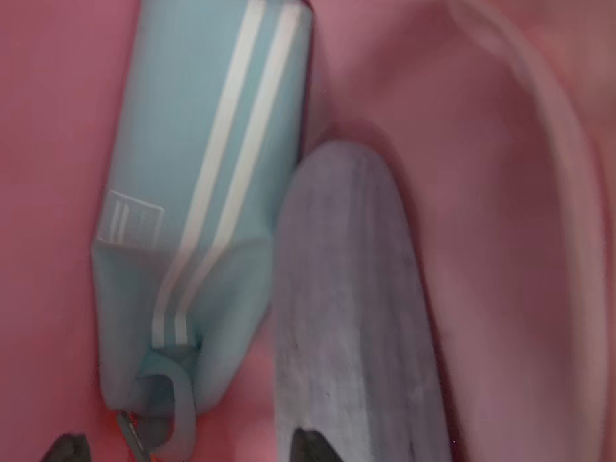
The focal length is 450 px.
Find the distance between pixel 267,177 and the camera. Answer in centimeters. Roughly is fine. 19 cm.
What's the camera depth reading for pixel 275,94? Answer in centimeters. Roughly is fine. 17 cm.
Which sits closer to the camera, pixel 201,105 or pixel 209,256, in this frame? Pixel 201,105.
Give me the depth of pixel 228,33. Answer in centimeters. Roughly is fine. 16 cm.
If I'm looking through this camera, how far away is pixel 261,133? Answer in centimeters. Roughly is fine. 18 cm.
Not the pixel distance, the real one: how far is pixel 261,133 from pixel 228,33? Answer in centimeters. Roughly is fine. 4 cm.
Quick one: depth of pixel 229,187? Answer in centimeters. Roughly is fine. 18 cm.
